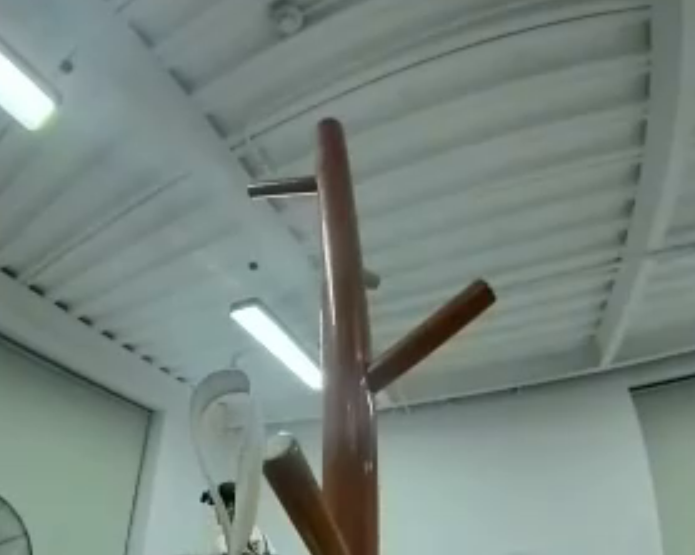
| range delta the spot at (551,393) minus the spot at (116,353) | 64 centimeters |
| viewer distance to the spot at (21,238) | 250 centimeters |
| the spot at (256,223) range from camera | 247 centimeters |
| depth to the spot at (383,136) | 239 centimeters |
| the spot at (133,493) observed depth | 372 centimeters |
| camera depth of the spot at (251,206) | 243 centimeters |
